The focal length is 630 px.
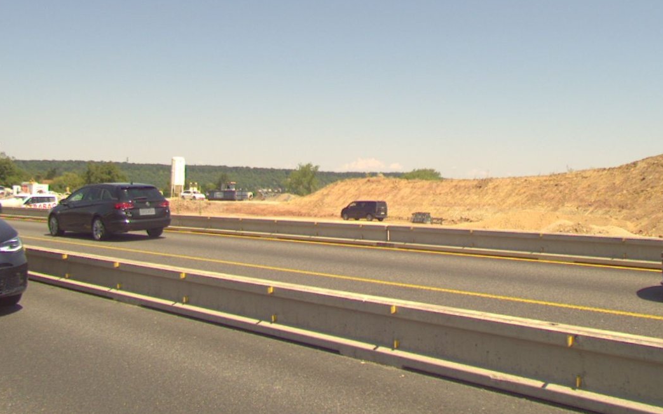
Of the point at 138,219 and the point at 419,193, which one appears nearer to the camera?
the point at 138,219

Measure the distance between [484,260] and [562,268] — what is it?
162 cm

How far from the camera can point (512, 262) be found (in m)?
11.3

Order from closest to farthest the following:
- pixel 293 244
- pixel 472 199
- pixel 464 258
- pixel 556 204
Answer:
pixel 464 258 < pixel 293 244 < pixel 556 204 < pixel 472 199

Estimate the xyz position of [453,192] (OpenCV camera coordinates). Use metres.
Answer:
(12.79, -1.51, 65.69)

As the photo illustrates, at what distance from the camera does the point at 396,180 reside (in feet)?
243

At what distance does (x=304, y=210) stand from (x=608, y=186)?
3701 centimetres

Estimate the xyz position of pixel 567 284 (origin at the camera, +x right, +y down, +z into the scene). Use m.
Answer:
(3.37, 1.06, 8.95)

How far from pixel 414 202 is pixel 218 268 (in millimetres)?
57614

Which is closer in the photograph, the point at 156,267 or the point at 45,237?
the point at 156,267

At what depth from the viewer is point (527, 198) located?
56418 mm

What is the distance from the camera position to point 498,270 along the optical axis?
10.4 m

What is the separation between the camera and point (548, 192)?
55415 millimetres

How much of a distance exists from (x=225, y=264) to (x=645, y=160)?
46964mm

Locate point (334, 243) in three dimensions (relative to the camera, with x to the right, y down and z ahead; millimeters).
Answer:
(93, 848, 15392)

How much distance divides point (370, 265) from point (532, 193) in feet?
160

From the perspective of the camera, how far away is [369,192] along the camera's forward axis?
74470 millimetres

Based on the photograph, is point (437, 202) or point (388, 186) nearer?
point (437, 202)

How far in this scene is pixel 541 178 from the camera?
58714 millimetres

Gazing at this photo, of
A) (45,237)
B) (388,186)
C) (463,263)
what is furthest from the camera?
(388,186)

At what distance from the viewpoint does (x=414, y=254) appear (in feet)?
42.5

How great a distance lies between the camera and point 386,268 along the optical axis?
10897mm

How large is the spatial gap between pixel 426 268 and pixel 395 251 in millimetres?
2707
